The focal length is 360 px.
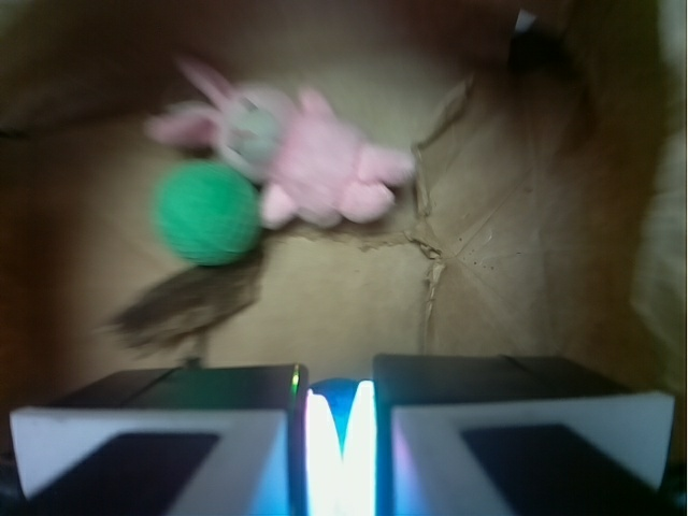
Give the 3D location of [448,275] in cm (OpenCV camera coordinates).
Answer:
(5.2, 0.5, 14.9)

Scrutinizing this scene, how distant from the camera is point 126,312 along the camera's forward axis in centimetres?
12.2

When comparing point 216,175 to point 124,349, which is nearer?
point 216,175

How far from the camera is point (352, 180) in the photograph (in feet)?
0.418

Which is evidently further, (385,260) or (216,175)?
(385,260)

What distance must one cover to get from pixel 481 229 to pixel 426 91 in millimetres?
63

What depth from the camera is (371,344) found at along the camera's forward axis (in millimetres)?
156

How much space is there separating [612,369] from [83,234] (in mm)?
226

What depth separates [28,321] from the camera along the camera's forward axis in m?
0.162

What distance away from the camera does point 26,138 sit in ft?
0.514

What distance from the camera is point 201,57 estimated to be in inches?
5.75

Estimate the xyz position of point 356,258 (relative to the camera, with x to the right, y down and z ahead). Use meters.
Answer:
(0.013, -0.002, 0.157)

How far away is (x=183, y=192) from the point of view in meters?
0.125

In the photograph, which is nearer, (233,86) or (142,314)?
(142,314)

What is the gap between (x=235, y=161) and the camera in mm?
126

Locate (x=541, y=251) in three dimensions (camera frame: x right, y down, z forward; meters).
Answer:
(0.091, -0.005, 0.147)

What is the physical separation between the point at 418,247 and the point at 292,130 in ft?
0.233

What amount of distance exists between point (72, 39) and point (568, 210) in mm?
211

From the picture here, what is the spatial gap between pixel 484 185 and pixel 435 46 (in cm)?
6.1

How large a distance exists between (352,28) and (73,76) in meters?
0.121

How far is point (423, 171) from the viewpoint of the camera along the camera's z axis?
0.141 m
